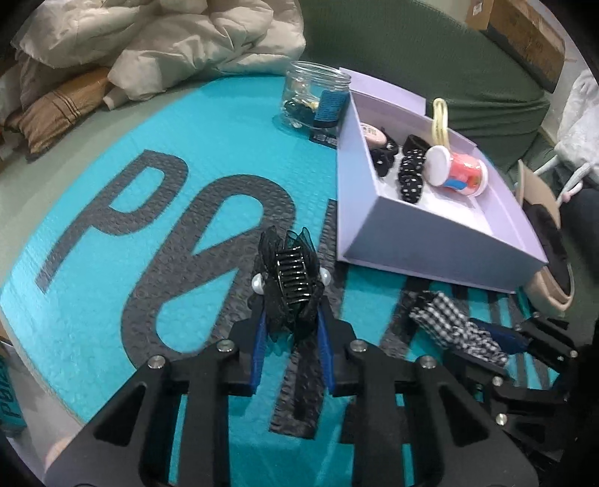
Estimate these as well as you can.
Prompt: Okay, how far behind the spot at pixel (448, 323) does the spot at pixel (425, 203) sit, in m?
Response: 0.097 meters

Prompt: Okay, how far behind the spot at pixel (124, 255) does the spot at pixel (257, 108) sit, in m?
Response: 0.149 meters

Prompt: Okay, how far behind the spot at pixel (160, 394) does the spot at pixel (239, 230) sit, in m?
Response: 0.108 meters

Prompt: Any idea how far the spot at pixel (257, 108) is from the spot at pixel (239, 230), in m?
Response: 0.215 meters

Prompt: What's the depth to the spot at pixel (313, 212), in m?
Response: 0.181 meters

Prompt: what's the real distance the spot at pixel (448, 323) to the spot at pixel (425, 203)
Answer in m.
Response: 0.141 meters

